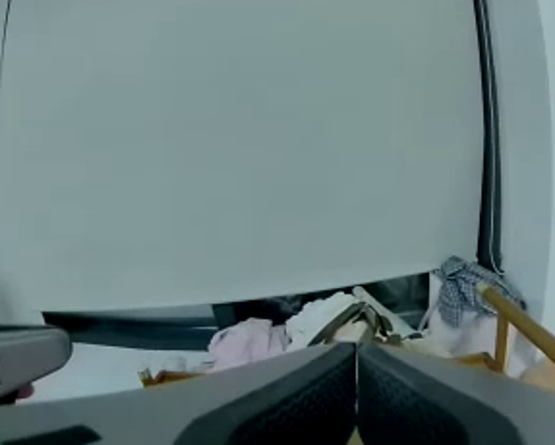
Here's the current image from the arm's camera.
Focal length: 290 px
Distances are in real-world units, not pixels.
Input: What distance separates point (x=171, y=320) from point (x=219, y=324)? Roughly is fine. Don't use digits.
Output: Thirty-seven centimetres
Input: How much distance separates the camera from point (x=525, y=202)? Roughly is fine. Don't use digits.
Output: Fifty-eight centimetres
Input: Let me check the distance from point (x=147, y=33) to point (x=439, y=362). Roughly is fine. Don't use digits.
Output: One hundred one centimetres
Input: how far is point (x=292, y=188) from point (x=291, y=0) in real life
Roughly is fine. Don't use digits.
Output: Fifty-three centimetres
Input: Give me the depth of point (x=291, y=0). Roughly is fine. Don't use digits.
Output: Seventy centimetres
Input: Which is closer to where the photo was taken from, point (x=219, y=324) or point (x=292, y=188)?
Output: Point (x=292, y=188)
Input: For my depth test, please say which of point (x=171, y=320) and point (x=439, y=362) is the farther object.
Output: Point (x=171, y=320)
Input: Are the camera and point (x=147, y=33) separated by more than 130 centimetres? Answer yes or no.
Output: No
